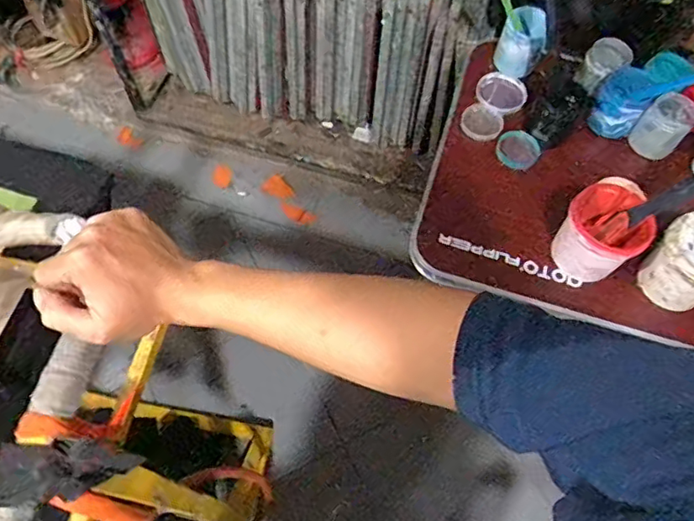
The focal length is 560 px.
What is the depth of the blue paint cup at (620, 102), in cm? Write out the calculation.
Edges: (644, 70), (596, 135)
Real span ≈ 15.6 cm
Span in the image = √((644 − 596)² + (135 − 70)²) = 81 px
Depth = focal length × real span ÷ span in the image = 560 × 15.6 ÷ 81 = 107.9 cm
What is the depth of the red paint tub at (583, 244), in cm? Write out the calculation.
Edges: (553, 261), (646, 198)
Real span ≈ 18.9 cm
Span in the image = √((646 − 553)² + (261 − 198)²) = 112 px
Depth = focal length × real span ÷ span in the image = 560 × 18.9 ÷ 112 = 94.5 cm
